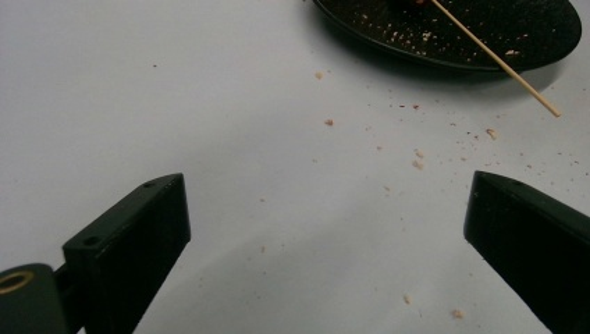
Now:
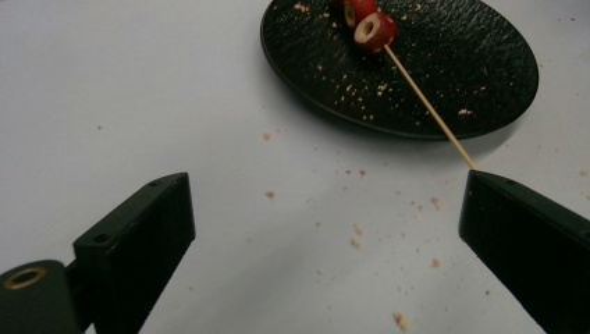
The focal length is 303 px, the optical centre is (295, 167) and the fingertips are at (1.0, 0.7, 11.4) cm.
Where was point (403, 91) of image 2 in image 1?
[447, 38]
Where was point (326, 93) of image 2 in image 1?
[375, 35]
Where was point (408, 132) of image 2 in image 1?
[461, 64]
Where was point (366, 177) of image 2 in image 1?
[420, 111]
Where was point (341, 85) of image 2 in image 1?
[388, 31]
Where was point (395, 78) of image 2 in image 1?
[438, 28]
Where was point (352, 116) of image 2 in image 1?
[406, 50]
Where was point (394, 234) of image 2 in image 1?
[454, 158]
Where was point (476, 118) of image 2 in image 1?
[524, 57]
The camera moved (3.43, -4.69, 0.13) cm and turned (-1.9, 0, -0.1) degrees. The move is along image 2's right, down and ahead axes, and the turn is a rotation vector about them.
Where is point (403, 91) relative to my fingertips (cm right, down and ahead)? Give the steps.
In image 1: (447, 38)
Lens distortion: small
With the camera's turn undone = (447, 38) rotated by (1.9, 0, 0.1) degrees = (449, 26)
Parallax in y = 26 - 91 = -65 px
Pixels from centre = 26 - 167 = -141 px
Depth = (focal length · move down - pixels from centre · move ahead) / parallax = (303 · (-4.69) - (-141) · 0.13) / (-65) = (-1421.07 - (-18.33)) / (-65) = -1402.74 / (-65) = 21.6 cm
Right of the camera = (x - centre x) · depth / focal length = (403 - 295) · 21.6 / 303 = 7.7 cm
Down from the camera = (y - centre y) · depth / focal length = (91 - 167) · 21.6 / 303 = -5.4 cm
Offset = (right, down, depth) - fingertips = (7.7, -5.4, 21.6) - (1.0, 0.7, 11.4) = (6.7, -6.1, 10.2) cm
Is that point where the fingertips would close? no
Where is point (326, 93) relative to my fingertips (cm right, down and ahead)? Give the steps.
In image 1: (375, 35)
Lens distortion: small
With the camera's turn undone = (375, 35) rotated by (1.9, 0, 0.1) degrees = (376, 23)
Parallax in y = 23 - 93 = -70 px
Pixels from centre = 23 - 167 = -144 px
Depth = (focal length · move down - pixels from centre · move ahead) / parallax = (303 · (-4.69) - (-144) · 0.13) / (-70) = (-1421.07 - (-18.72)) / (-70) = -1402.35 / (-70) = 20.0 cm
Right of the camera = (x - centre x) · depth / focal length = (326 - 295) · 20.0 / 303 = 2.0 cm
Down from the camera = (y - centre y) · depth / focal length = (93 - 167) · 20.0 / 303 = -4.9 cm
Offset = (right, down, depth) - fingertips = (2.0, -4.9, 20.0) - (1.0, 0.7, 11.4) = (1.0, -5.6, 8.6) cm
Is that point where the fingertips would close? no
